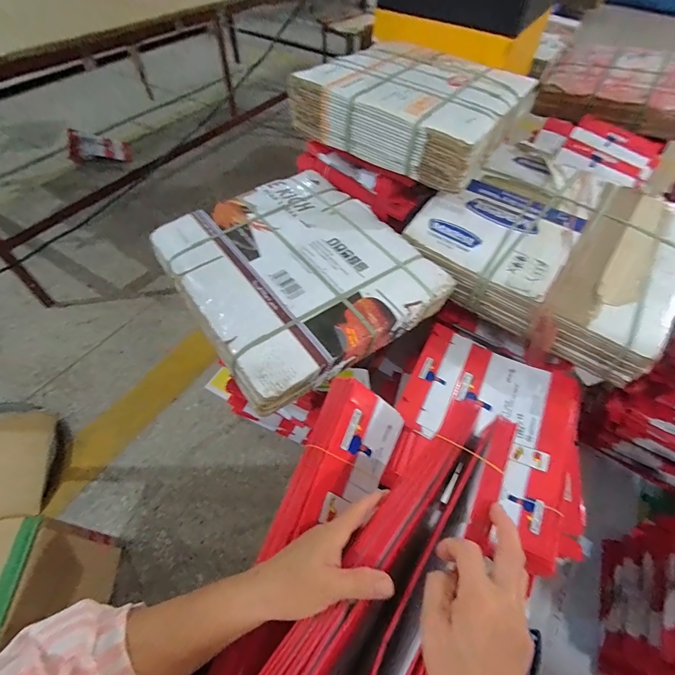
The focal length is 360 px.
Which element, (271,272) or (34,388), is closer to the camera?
(271,272)

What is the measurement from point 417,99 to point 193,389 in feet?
3.269

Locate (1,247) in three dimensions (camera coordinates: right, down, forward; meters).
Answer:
(-1.040, -0.277, 1.104)

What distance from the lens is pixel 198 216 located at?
0.801m

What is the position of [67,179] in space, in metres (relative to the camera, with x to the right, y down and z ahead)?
(-1.400, -0.818, 1.853)

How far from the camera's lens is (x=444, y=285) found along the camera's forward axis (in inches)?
27.45

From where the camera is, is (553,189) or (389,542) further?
(553,189)

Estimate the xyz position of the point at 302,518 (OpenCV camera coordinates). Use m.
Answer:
(-0.038, 0.197, 0.388)

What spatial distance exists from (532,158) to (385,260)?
55.1 cm

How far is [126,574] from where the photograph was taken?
84.8cm

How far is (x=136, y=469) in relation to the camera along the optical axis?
986 millimetres

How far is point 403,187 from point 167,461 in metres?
0.961

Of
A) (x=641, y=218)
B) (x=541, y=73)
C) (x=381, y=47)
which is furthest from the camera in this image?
(x=541, y=73)

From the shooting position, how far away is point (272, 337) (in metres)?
0.602

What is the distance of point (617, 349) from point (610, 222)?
305mm

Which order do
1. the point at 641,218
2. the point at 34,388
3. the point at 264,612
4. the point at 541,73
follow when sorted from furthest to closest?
the point at 541,73, the point at 34,388, the point at 641,218, the point at 264,612

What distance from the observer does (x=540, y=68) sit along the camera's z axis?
129.6 centimetres

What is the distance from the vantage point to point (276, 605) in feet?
0.985

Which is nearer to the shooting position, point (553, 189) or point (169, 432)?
point (553, 189)

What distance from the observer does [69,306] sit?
4.217 feet

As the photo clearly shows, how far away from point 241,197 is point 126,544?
2.926 feet

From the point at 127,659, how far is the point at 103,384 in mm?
1031

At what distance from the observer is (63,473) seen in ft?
3.265
